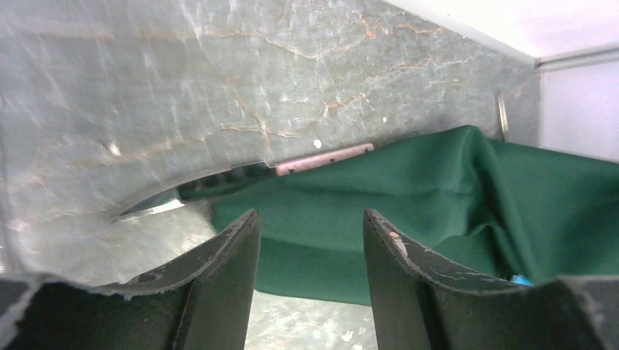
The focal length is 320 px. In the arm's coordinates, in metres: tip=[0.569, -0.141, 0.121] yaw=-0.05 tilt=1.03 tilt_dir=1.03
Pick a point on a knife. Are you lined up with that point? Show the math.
Knife: pixel (249, 179)
Spot straight below the gripper: (228, 200)
Offset right in the image ≈ 0.022 m
Offset up in the image ≈ 0.015 m
Image right, in the arm's axes = (cos(yaw), sin(yaw)) = (cos(-0.05), sin(-0.05)) = (0.999, -0.050)
Image up, in the arm's axes = (-sin(yaw), cos(yaw)) = (0.050, 0.999)
Move = offset right * image right + offset up * image up = 0.022 * (0.999, -0.050) + 0.015 * (0.050, 0.999) = (0.023, 0.014) m
Target = tip + move = (0.569, -0.141) + (0.023, 0.014) = (0.592, -0.127) m
Length of the move = sqrt(0.023^2 + 0.014^2) = 0.027 m
Lined up (within 0.02 m)? 0.027 >= 0.02, so no
